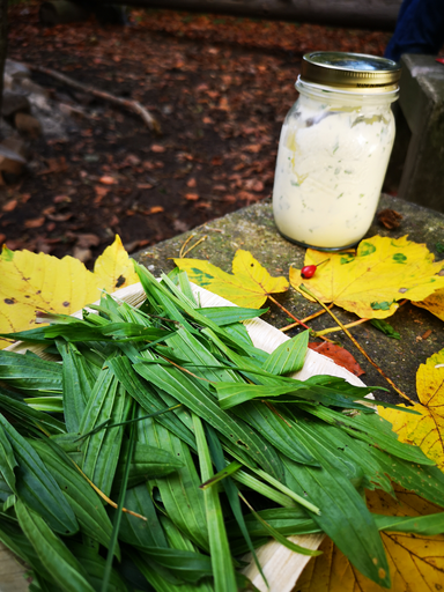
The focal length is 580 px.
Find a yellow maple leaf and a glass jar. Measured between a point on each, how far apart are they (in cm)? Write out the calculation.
Yellow maple leaf: pixel (237, 282), depth: about 48.2 cm
Glass jar: pixel (335, 149), depth: about 48.0 cm
Gap across the image: about 13.7 cm
Depth gap = 48.2 - 48.0 = 0.2 cm
Distance = sqrt(gap across the image^2 + depth gap^2) = sqrt(13.7^2 + 0.2^2) = 13.7 cm
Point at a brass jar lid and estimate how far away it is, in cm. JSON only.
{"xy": [350, 71], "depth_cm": 44.1}
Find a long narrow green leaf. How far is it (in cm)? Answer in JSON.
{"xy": [231, 494], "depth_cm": 31.3}
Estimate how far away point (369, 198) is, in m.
0.510
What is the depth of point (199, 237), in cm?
56.4
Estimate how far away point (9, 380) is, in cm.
35.5
